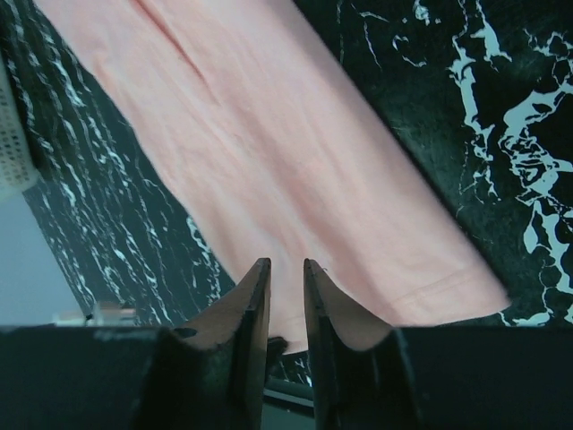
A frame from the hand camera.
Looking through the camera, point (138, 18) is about 308 mm away.
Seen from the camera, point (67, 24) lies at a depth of 386 mm.
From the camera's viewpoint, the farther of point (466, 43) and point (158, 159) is point (158, 159).
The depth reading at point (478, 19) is 169 mm.
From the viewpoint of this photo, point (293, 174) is 264 mm away.
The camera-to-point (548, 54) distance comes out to 159 mm.
